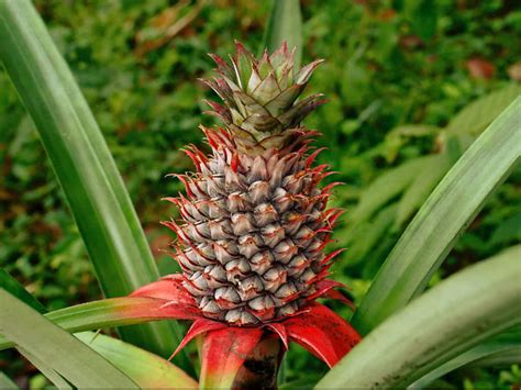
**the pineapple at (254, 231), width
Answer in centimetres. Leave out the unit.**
11

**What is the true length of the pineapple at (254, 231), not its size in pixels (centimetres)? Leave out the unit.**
21

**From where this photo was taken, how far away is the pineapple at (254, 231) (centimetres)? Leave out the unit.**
58

